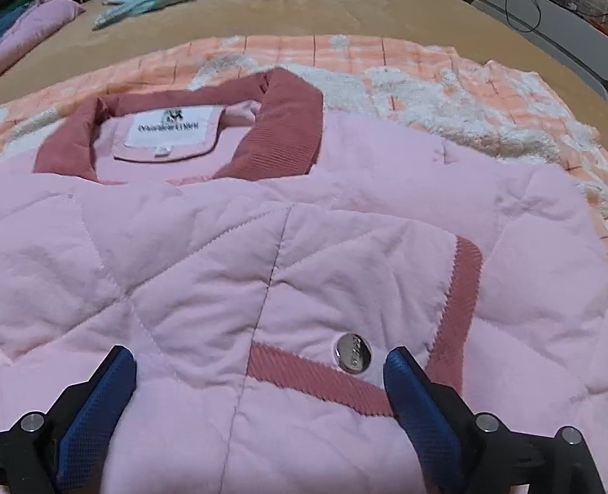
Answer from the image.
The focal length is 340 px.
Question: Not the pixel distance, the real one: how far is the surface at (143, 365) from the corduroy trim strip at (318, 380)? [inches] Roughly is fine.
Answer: 2 inches

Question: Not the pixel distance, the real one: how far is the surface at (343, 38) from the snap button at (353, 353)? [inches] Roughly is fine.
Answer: 15 inches

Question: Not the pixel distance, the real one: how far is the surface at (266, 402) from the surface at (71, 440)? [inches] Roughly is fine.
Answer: 2 inches

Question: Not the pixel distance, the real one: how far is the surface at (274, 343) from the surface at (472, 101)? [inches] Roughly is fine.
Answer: 12 inches

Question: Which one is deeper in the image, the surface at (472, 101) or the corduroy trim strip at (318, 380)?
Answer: The surface at (472, 101)

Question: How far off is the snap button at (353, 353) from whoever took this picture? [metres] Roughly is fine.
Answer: 0.10 metres

